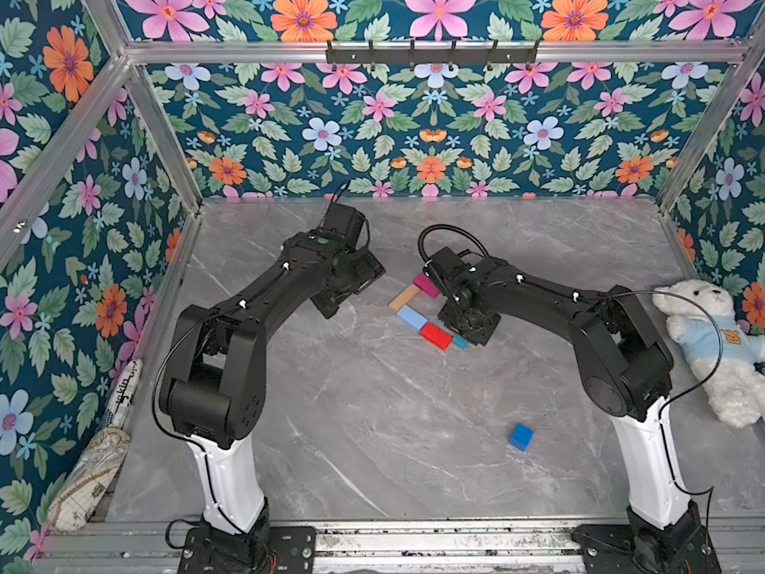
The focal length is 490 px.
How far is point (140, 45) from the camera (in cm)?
94.5
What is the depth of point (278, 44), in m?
0.947
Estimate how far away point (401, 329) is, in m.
1.002
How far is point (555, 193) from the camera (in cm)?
125.4
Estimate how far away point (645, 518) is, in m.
0.649
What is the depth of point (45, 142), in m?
0.772
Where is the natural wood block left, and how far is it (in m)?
(412, 292), 1.048 m
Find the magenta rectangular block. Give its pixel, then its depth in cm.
(422, 281), 106.2 cm
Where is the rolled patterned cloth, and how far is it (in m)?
(82, 495), 0.779 m
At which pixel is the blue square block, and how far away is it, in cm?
(521, 438), 85.9 cm
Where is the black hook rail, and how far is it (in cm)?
(453, 55), 93.9 cm
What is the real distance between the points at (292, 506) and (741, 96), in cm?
114.1
